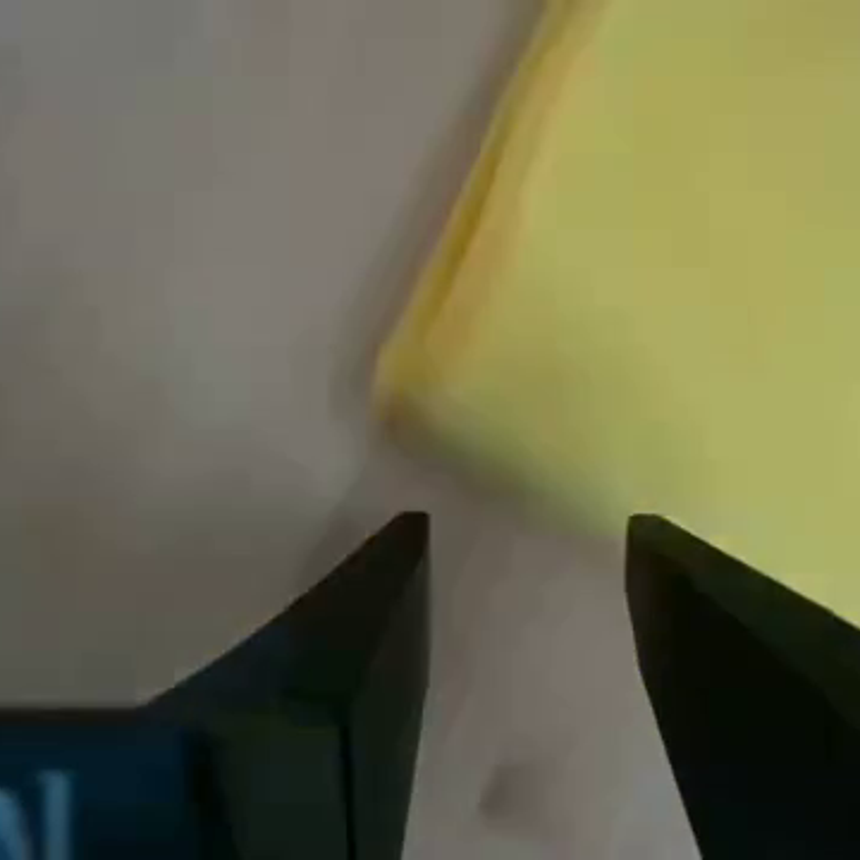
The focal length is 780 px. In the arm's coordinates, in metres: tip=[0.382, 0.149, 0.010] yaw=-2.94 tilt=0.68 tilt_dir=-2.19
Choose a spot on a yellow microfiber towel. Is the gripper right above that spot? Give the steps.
Yellow microfiber towel: pixel (806, 321)
Where the gripper would land: (456, 553)
Error right in the image ~ 0.083 m
Error up in the image ~ 0.046 m
Image right, in the arm's axes = (cos(yaw), sin(yaw)) = (cos(-2.94), sin(-2.94)) = (-0.980, -0.200)
Image up, in the arm's axes = (-sin(yaw), cos(yaw)) = (0.200, -0.980)
Move = error right * image right + error up * image up = 0.083 * (-0.980, -0.200) + 0.046 * (0.200, -0.980) = (-0.072, -0.062) m
Target = tip + move = (0.382, 0.149) + (-0.072, -0.062) = (0.310, 0.087) m
Distance to move = sqrt((-0.072)**2 + (-0.062)**2) = 0.095 m
Lined up (within 0.02 m)? 0.095 >= 0.02, so no
